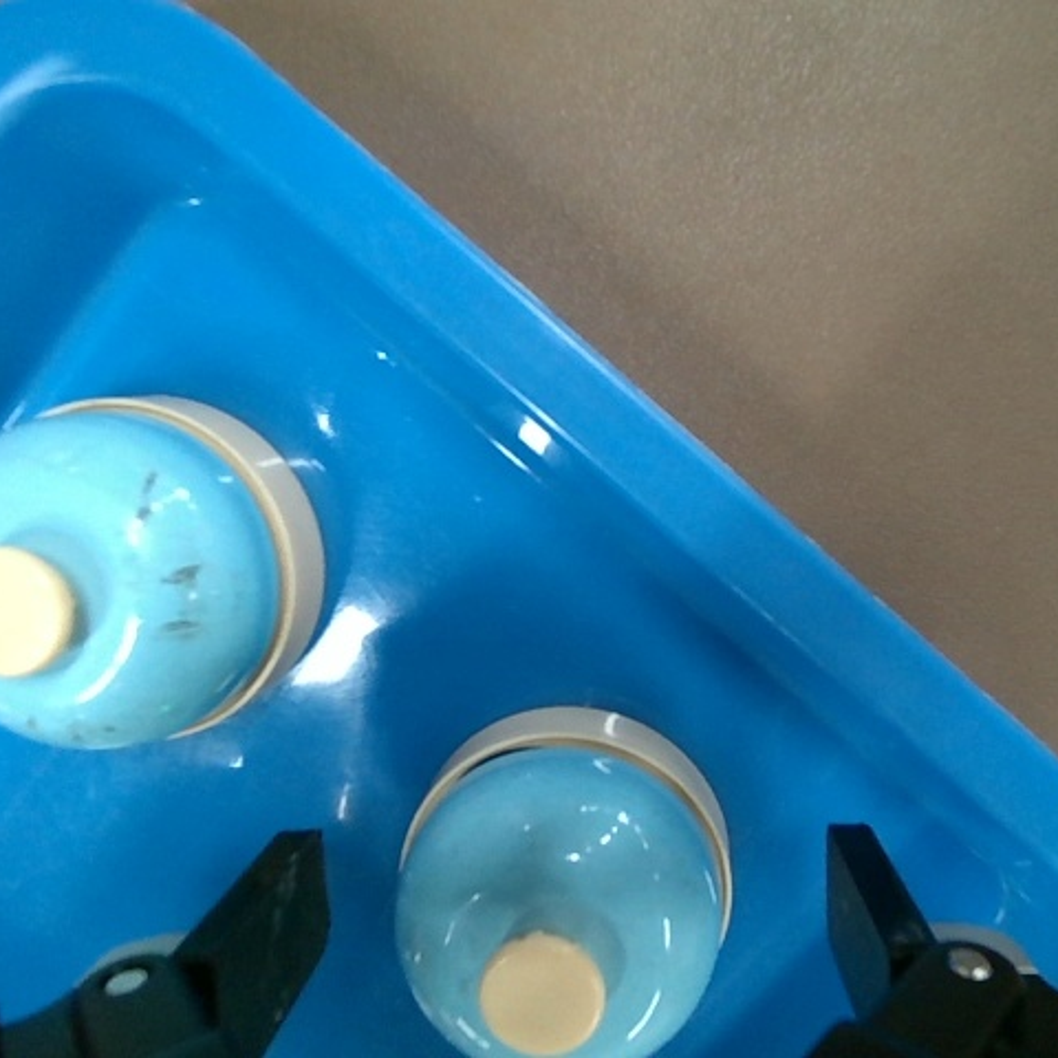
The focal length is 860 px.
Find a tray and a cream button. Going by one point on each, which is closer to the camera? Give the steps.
Tray: at (148, 221), depth ≈ 15.7 cm
Cream button: at (5, 607), depth ≈ 12.4 cm
Depths: 12.4 < 15.7
Answer: cream button
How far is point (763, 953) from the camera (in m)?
0.181
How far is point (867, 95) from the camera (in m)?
0.155
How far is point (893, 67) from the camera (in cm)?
15.4
